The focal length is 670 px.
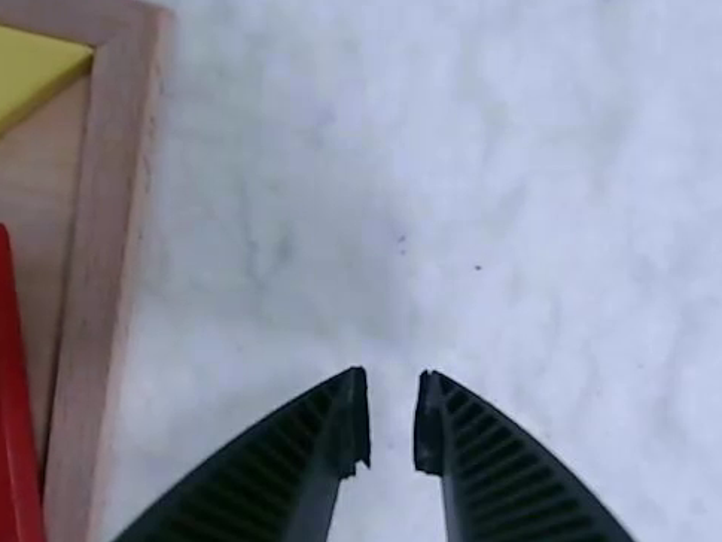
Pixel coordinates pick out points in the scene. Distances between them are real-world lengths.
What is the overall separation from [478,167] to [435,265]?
0.068 ft

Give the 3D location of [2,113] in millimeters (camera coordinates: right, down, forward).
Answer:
(-64, -28, 125)

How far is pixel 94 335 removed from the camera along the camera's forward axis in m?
0.133

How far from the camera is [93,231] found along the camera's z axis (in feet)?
0.422

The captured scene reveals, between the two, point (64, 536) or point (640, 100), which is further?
point (64, 536)

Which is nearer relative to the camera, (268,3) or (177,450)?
(268,3)

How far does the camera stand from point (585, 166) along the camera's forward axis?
12.6 centimetres

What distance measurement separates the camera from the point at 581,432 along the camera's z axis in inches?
5.44

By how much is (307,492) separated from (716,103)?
0.100m

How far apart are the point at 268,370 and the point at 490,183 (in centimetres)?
5.9

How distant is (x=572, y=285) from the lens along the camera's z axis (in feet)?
0.431

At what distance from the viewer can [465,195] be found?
0.129 meters

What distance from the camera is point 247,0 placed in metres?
0.124

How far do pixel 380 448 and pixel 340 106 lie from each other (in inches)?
2.79

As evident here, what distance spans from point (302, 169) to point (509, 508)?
2.87 inches

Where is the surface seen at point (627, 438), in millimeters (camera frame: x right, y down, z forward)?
(56, 35, 138)

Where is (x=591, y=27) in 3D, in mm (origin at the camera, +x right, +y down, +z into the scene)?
(42, -44, 121)

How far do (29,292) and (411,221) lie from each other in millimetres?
76

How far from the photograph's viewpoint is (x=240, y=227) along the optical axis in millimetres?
134

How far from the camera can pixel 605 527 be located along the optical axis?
86mm
